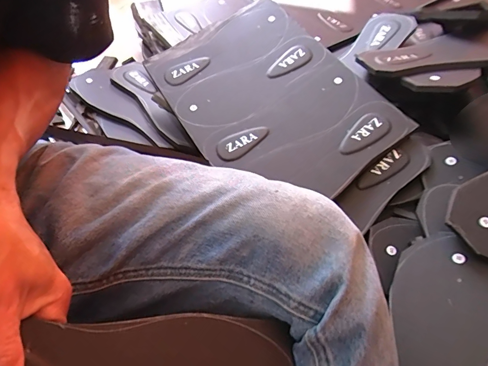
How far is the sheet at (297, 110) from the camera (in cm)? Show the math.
Endpoints: (185, 39), (352, 181)
Real span ≈ 33.5 cm
Apparent span = sqrt((352 - 185)^2 + (181 - 39)^2) = 219 px
Focal length ≈ 350 px
Distance from the camera = focal length * real span / apparent span = 350 * 33.5 / 219 = 53.5 cm
